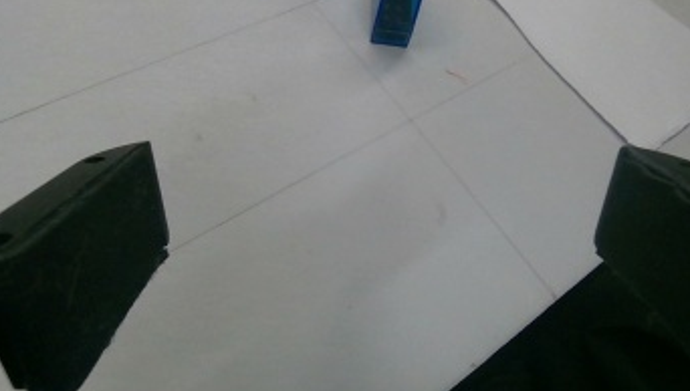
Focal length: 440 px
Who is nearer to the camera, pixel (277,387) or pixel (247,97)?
pixel (277,387)
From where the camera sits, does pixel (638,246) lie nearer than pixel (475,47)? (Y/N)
Y
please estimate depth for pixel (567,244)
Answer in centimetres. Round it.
20 centimetres
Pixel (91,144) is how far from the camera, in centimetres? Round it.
19 centimetres
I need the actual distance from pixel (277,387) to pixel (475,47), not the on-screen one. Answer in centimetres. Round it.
20 centimetres
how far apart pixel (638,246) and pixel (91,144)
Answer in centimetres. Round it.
20 centimetres
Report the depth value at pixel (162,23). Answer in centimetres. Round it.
23 centimetres
